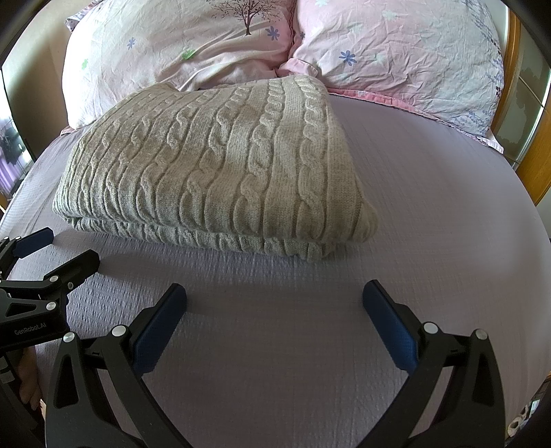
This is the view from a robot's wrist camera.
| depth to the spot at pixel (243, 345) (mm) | 95 |
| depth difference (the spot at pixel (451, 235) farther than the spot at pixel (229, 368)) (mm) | 42 |
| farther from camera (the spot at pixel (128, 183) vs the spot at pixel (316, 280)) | spot at pixel (316, 280) |
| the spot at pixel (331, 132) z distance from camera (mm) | 103 |
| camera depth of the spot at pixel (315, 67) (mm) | 245 |
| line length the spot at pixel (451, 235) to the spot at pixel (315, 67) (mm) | 281 |
